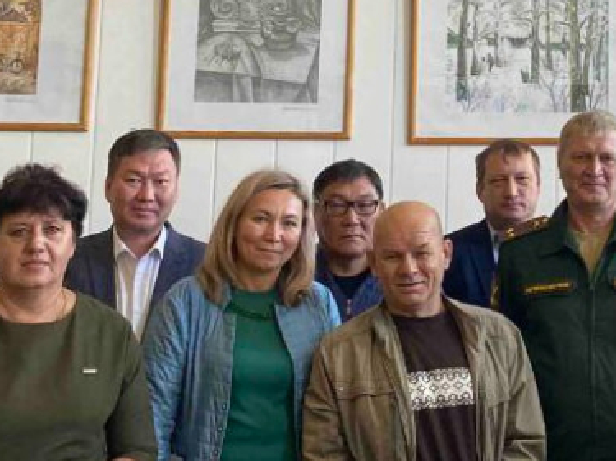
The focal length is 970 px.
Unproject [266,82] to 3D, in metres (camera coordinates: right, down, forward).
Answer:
(-0.14, -0.51, 3.34)

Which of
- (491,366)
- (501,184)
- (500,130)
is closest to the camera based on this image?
(491,366)

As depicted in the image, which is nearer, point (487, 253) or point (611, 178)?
point (611, 178)

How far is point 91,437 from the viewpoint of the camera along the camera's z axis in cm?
184

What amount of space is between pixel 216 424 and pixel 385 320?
1.24ft

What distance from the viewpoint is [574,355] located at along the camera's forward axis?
1.96 metres

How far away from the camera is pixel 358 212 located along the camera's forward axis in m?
2.46

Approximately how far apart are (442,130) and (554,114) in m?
0.40

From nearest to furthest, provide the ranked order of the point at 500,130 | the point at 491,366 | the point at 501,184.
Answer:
the point at 491,366
the point at 501,184
the point at 500,130

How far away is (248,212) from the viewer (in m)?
2.01

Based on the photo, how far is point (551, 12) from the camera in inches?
130

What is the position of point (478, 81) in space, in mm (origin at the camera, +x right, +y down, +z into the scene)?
(593, -520, 3305)

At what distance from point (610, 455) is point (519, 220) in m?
0.78

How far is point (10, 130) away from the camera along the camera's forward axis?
3.37 meters

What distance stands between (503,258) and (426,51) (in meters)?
1.35

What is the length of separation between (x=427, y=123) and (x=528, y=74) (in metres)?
0.40

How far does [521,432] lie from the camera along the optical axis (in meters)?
1.87

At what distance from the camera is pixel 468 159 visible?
3.30 m

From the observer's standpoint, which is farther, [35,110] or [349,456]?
[35,110]

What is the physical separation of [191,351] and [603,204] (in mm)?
916

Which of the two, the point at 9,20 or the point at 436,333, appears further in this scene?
the point at 9,20

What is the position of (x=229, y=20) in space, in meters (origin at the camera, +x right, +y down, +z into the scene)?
(-0.26, -0.72, 3.35)

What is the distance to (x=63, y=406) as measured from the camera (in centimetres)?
180
